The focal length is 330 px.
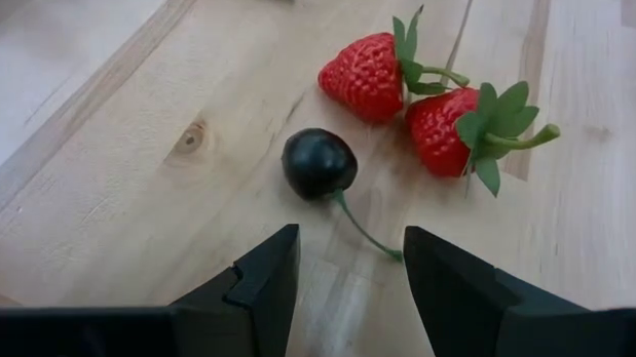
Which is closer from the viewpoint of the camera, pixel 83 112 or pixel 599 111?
pixel 83 112

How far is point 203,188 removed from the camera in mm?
132

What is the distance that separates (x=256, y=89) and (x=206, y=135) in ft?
0.106

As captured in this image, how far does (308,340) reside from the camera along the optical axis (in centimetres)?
11.5

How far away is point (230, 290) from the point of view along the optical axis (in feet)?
0.207

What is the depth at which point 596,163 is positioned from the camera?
16.7 cm

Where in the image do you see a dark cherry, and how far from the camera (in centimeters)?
[319, 162], 11.7 centimeters

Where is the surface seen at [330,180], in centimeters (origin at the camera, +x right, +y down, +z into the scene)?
(0.4, 0.1, 11.9)

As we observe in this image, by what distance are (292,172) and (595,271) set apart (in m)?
0.140

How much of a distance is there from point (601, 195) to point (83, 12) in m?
0.263

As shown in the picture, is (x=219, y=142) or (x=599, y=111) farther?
(x=599, y=111)

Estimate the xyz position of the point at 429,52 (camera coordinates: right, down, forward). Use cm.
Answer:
(6.1, -6.9, 18.1)

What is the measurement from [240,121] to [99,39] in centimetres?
7.6

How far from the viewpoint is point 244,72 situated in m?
0.157

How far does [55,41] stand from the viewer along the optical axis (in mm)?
148

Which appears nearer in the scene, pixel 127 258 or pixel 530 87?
pixel 127 258

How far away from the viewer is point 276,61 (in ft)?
0.532

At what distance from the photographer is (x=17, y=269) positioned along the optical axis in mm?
111
